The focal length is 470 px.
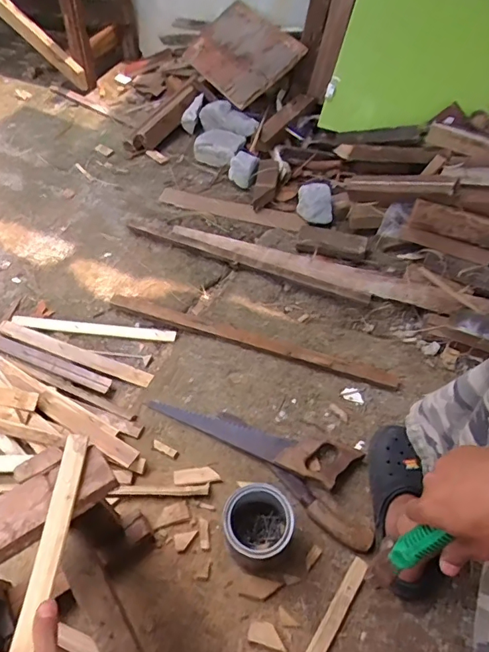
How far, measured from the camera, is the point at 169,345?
1072mm

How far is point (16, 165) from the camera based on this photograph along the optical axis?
138.1 cm

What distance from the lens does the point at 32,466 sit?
1.781 ft

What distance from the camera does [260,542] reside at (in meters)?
0.80

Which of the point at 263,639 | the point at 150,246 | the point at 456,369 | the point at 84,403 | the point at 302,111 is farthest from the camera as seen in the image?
the point at 302,111

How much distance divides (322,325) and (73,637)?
76.4 centimetres

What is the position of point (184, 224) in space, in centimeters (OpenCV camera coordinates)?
(-16.5, -28.0, 128.7)

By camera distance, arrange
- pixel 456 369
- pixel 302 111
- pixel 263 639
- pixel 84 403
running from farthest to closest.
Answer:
pixel 302 111 > pixel 456 369 > pixel 84 403 > pixel 263 639

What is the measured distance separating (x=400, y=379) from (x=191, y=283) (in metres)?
0.54

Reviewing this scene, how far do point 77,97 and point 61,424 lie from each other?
1202mm

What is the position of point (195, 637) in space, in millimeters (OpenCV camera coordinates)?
(-78, 494, 742)

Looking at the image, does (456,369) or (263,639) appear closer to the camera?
(263,639)

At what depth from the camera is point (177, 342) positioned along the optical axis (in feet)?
3.53

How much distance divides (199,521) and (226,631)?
0.559ft

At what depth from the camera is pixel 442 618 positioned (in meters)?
0.77

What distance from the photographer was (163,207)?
4.271 ft

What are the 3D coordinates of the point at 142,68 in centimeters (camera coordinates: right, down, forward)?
(-35.7, -89.8, 163.1)

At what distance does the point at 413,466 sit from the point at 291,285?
1.751 feet

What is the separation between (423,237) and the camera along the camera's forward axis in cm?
118.3

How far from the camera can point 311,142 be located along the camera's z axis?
1.41 meters

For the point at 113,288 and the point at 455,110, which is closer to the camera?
the point at 113,288

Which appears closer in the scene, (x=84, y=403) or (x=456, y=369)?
(x=84, y=403)

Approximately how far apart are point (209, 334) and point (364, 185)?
61.9cm
